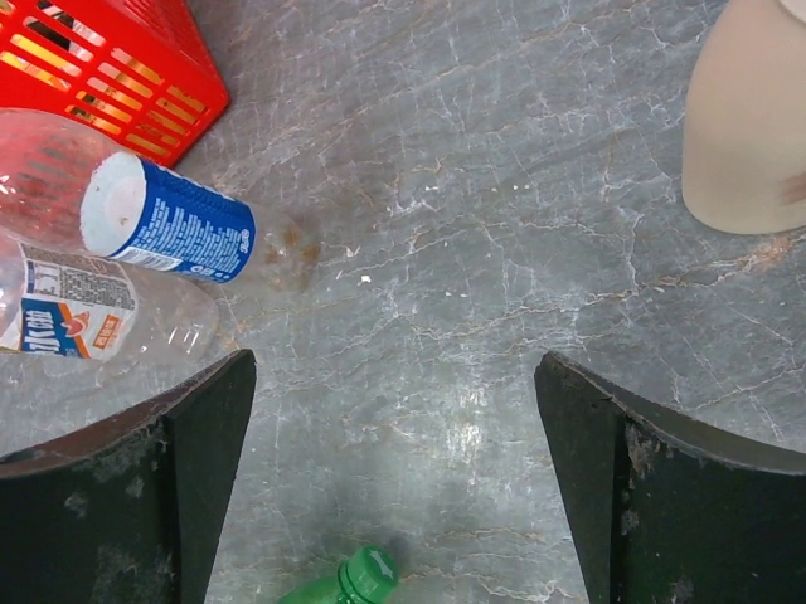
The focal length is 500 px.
Looking down the gripper's axis, the fingertips are behind the cola bottle at column 176, row 227 by 4.7 inches.
The z-distance from the camera to the green cap at column 369, row 573 is 10.6 inches.
The side-to-side move that centers the gripper on the cola bottle at column 176, row 227 is 4.6 inches left.
Measured against the claw, the green cap at column 369, row 573 lies left.
